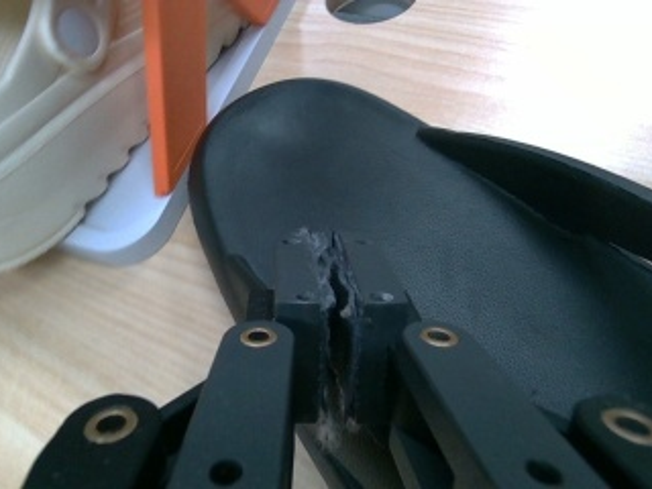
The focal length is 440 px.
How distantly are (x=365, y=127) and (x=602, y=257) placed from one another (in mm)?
83

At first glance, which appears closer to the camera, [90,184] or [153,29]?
[153,29]

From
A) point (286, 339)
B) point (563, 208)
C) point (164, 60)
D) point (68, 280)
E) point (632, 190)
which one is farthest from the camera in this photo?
point (68, 280)

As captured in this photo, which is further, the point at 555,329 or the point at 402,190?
the point at 402,190

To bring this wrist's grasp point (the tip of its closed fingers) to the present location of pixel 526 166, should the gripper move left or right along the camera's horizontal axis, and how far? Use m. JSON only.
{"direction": "right", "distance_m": 0.056}

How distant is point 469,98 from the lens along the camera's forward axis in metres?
0.198

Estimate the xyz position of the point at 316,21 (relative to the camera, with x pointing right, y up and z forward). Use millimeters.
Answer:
(-5, 120, 238)

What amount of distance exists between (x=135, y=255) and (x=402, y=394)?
13.6 cm

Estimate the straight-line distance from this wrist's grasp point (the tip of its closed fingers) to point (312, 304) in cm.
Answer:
3.7

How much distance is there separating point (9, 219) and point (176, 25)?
0.302ft

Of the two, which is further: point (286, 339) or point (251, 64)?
point (251, 64)

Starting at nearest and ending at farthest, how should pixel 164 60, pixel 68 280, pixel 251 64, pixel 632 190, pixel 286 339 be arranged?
1. pixel 286 339
2. pixel 632 190
3. pixel 164 60
4. pixel 68 280
5. pixel 251 64

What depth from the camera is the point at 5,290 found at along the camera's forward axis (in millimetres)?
178

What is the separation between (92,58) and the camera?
0.511 feet

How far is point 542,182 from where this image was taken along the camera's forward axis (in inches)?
4.97

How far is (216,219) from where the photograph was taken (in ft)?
0.484

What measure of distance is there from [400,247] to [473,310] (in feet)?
0.088

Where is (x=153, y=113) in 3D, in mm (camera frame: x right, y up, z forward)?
(-65, 49, 160)

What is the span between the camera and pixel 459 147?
146 mm

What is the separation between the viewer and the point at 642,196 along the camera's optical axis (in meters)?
0.104

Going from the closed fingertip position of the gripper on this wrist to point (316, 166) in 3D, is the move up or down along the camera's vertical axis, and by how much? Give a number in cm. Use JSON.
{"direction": "up", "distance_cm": 3.3}

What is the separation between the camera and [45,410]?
151 mm

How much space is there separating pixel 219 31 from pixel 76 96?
7.9 centimetres

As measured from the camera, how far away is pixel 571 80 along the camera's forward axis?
0.195 meters

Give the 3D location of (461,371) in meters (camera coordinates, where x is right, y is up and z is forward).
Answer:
(0.019, -0.018, 0.064)

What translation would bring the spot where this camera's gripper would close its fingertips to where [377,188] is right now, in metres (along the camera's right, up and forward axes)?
(0.018, 0.024, 0.032)

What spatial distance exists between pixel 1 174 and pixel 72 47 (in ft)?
0.167
